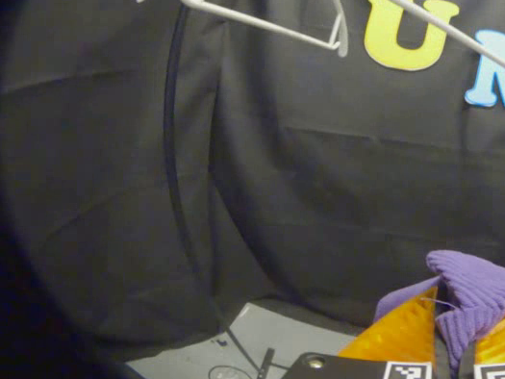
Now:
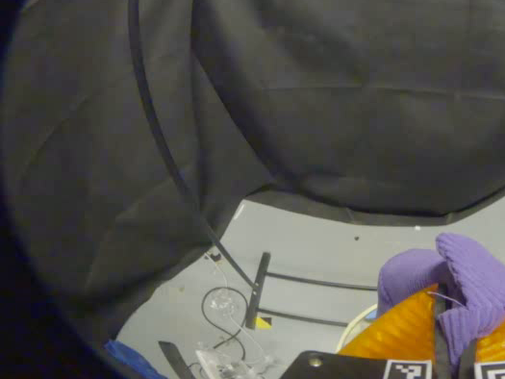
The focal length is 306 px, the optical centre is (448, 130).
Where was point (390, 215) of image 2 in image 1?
hidden
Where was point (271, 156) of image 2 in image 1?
[275, 276]
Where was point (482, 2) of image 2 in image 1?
[474, 160]
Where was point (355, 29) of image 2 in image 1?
[359, 179]
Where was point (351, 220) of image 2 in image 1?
[347, 340]
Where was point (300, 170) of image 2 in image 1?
[301, 292]
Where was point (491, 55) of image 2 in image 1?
[480, 204]
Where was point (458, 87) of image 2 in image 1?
[450, 232]
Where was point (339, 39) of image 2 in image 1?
[344, 187]
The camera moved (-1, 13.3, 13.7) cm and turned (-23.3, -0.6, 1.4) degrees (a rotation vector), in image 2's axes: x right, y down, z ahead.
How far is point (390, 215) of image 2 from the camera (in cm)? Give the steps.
Same point in image 1: hidden, so can't triangulate
Depth ≈ 107.4 cm
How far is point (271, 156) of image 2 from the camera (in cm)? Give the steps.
Same point in image 1: (275, 276)
Lens distortion: too large to triangulate
Depth ≈ 97.0 cm
